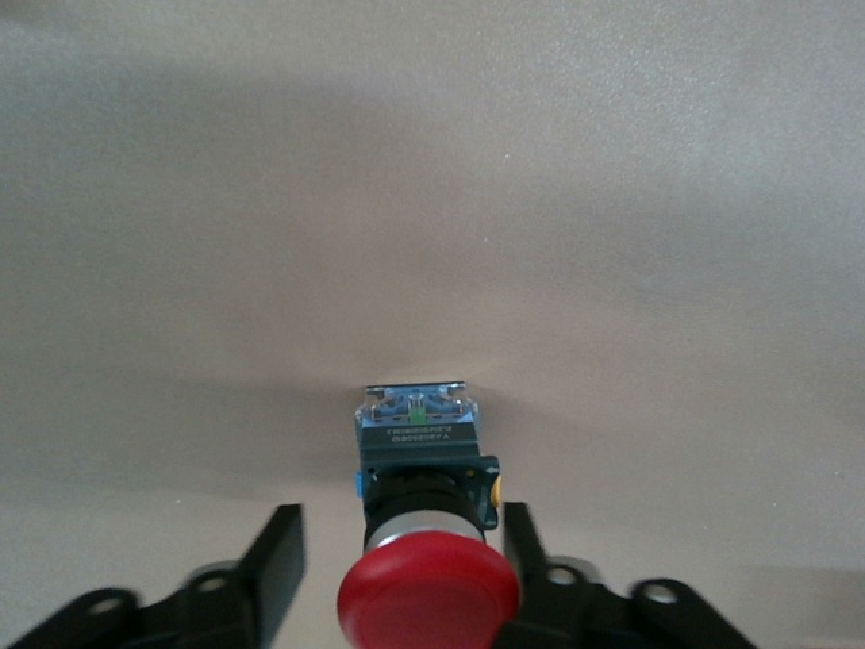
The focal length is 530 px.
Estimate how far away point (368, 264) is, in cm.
15.4
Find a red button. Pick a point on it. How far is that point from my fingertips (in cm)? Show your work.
Where the fingertips would meet: at (403, 528), depth ~ 16.4 cm
Red button: at (430, 595), depth ~ 10.6 cm
Forward = object depth - fingertip depth = 10.6 - 16.4 = -5.8 cm
Right of the fingertips ~ 0.9 cm
Down from the fingertips ~ -0.8 cm
Distance = sqrt(forward**2 + right**2 + down**2) = sqrt((-5.8)**2 + 0.9**2 + (-0.8)**2) = 5.9 cm
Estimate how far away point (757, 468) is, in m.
0.197
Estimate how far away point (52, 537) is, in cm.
18.3
